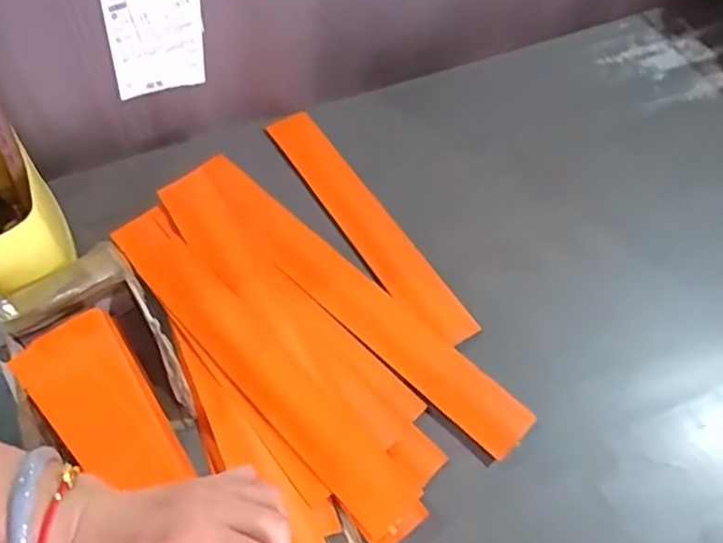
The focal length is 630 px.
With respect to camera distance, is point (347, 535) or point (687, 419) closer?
point (347, 535)

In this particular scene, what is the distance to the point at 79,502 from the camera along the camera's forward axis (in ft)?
1.080

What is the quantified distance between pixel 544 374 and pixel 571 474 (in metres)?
0.075

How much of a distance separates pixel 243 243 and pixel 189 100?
15.6 cm

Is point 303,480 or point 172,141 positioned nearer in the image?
point 303,480

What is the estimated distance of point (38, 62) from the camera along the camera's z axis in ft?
1.575

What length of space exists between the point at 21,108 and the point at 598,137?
523mm

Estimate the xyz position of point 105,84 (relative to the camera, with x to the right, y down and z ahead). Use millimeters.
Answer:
(-217, -158, 513)

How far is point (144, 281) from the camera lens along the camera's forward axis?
502 millimetres

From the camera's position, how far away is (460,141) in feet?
1.959

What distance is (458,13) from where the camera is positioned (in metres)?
0.595

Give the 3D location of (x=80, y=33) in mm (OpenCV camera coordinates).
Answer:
(-219, -186, 470)

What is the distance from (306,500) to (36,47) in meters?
0.400

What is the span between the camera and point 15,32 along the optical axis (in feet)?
1.478

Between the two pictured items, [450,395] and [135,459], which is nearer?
[135,459]

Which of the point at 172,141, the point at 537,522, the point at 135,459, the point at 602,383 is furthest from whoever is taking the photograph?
the point at 172,141

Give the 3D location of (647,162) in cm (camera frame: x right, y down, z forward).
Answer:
(25.6, -9.9, 61.3)

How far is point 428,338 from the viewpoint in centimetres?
50.3

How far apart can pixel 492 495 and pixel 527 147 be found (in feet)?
1.028

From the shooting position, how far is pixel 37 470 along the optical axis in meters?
0.335

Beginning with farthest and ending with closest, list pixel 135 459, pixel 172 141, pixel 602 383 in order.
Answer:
pixel 172 141 > pixel 602 383 > pixel 135 459

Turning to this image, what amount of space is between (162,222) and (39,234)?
11.4 centimetres

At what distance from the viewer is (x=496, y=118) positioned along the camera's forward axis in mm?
609
